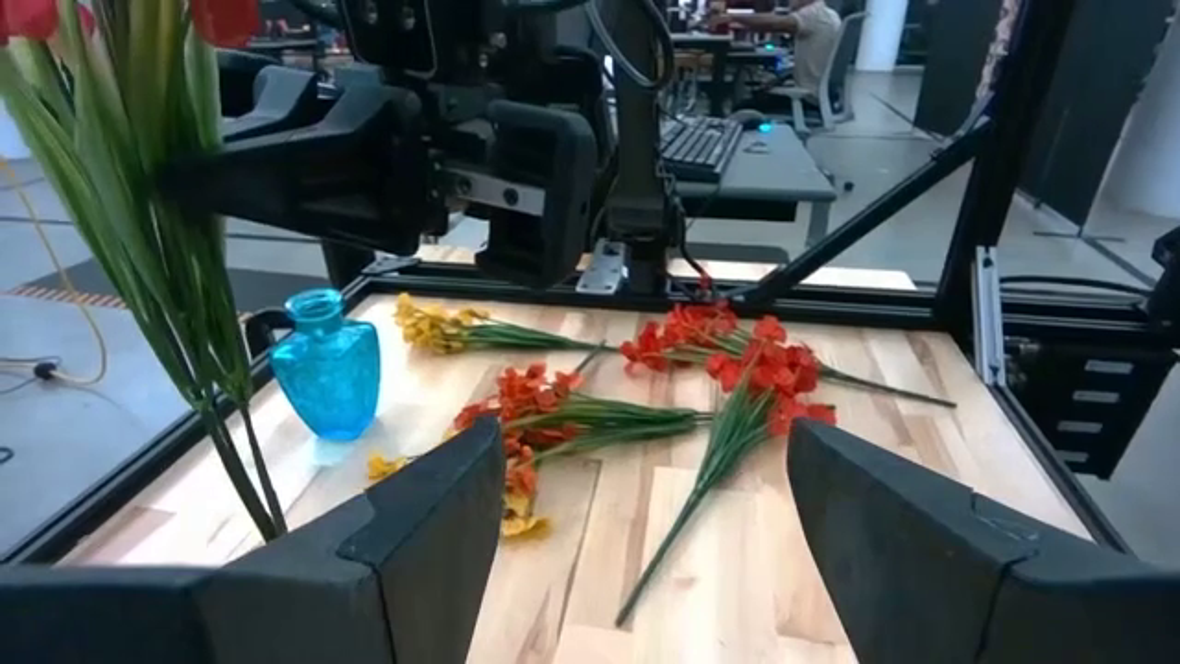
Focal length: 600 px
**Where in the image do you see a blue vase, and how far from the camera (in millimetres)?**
(327,369), 491 millimeters

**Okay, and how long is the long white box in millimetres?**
long white box not visible

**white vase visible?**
nope

